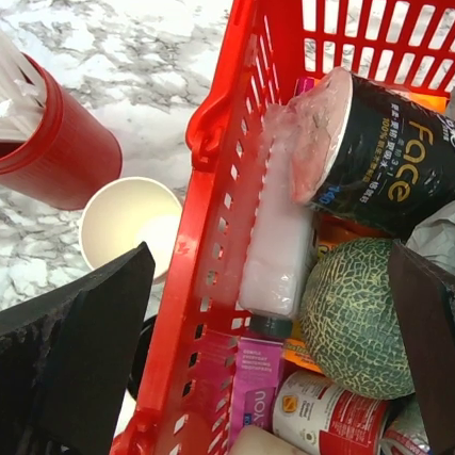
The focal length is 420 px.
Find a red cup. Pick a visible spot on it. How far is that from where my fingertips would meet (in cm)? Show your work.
Where the fingertips would meet: at (269, 256), depth ≈ 14.9 cm
Red cup: at (71, 156), depth ≈ 37.4 cm
Forward = object depth − fingertip depth = 37.4 − 14.9 = 22.5 cm
Right of the fingertips ≈ -18.7 cm
Down from the fingertips ≈ -6.0 cm
Straight-line distance = √(forward² + right² + down²) = √(22.5² + (-18.7)² + (-6.0)²) = 29.9 cm
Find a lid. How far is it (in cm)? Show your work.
Location: (275, 327)
Opposite edges: (249, 324), (292, 330)
Size in the image = √((292 − 249)² + (330 − 324)²) = 43 px
Physical size ≈ 3.5 cm
Depth = focal length × physical size / size in the image = 420 × 3.5 / 43 = 34.2 cm
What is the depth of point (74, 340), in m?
0.094
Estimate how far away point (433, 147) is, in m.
0.273
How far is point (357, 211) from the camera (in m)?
0.282
